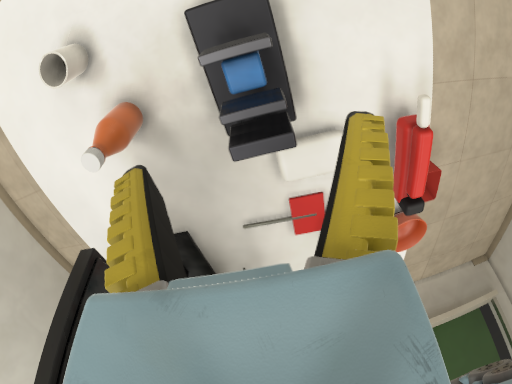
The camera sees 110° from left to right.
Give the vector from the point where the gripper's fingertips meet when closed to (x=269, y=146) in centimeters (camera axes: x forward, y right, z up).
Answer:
(20.4, 2.3, 4.2)

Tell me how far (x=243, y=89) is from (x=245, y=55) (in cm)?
4.7

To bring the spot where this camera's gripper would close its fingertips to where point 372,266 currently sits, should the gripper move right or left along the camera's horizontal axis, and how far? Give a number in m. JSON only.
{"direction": "right", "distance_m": 0.028}

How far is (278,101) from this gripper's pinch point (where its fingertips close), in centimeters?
19.6

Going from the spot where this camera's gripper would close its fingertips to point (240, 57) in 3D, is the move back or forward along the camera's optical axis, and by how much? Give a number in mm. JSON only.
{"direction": "forward", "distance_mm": 172}

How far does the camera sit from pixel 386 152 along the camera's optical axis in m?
0.089

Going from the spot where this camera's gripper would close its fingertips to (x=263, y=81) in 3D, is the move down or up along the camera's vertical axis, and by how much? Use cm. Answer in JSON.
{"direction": "up", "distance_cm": 12.9}

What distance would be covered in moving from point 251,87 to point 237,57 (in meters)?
0.045

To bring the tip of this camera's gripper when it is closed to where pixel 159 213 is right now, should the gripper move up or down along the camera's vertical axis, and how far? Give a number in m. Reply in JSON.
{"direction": "down", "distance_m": 0.027}

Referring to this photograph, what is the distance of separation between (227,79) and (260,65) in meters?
0.047

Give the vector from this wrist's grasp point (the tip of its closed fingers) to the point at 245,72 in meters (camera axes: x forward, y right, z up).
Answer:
(0.183, -0.009, 0.139)

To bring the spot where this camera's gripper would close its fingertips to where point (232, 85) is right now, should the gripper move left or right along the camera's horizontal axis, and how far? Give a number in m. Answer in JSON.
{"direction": "left", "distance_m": 0.026}

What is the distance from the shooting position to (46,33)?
322 mm

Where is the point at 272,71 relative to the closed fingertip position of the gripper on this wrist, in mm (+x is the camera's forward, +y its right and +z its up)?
(228, 30, 162)

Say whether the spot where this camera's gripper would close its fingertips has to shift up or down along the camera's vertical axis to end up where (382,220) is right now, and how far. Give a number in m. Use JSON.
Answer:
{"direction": "down", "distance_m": 0.025}

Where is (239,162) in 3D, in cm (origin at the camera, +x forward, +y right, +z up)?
(53.2, -3.3, 5.9)

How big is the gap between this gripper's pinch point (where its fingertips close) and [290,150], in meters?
0.357

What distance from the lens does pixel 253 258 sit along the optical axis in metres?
0.735

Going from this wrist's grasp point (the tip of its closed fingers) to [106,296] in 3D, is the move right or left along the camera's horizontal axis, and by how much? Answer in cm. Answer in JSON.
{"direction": "left", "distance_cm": 3.3}

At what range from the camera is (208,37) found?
0.330 m
